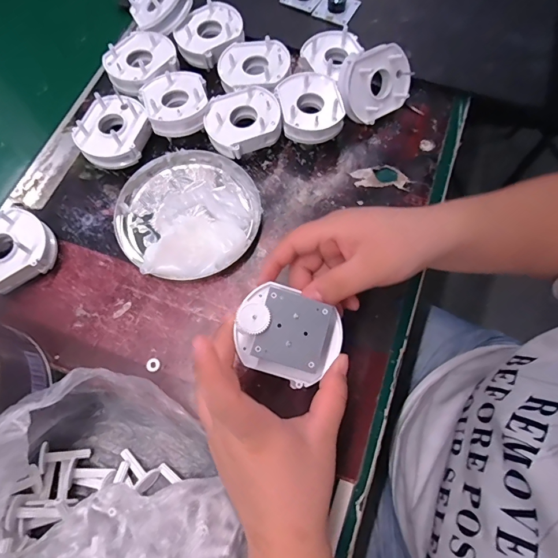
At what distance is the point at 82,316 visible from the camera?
12.65 inches

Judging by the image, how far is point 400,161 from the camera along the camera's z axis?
0.373 m

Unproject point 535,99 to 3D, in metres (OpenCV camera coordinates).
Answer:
(0.257, -0.180, 0.381)

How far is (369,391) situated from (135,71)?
14.41 inches

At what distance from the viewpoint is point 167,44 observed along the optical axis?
15.20 inches

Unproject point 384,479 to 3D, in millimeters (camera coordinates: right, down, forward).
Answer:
(123, 232, 440)

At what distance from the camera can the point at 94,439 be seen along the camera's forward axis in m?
0.289

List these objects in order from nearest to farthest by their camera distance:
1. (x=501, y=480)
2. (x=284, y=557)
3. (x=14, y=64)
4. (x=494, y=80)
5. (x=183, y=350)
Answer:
(x=284, y=557) < (x=501, y=480) < (x=183, y=350) < (x=494, y=80) < (x=14, y=64)

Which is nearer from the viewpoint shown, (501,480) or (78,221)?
(501,480)

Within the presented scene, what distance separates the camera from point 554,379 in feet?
0.820

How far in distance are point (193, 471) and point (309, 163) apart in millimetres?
289

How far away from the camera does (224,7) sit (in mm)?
399

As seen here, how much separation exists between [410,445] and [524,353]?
166mm

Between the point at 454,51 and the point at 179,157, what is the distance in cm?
32.0

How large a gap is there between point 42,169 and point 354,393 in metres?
0.360

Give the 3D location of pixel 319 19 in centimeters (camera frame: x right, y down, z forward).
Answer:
(4.6, -29.4, 43.2)

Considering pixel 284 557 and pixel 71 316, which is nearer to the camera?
pixel 284 557

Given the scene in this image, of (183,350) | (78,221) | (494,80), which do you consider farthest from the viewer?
(494,80)

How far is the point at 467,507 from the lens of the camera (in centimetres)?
26.0

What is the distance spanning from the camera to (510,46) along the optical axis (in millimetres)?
414

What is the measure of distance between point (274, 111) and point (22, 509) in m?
0.367

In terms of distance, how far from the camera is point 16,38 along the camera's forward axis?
732 millimetres

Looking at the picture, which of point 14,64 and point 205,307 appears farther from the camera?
point 14,64
